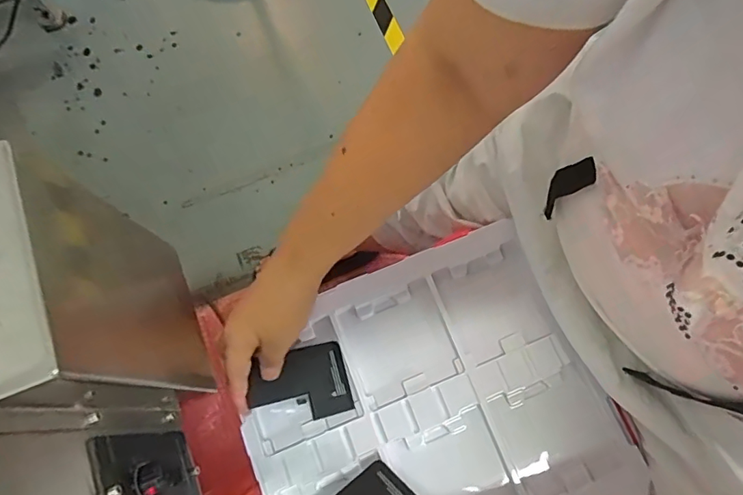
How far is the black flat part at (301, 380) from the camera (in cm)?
44.9
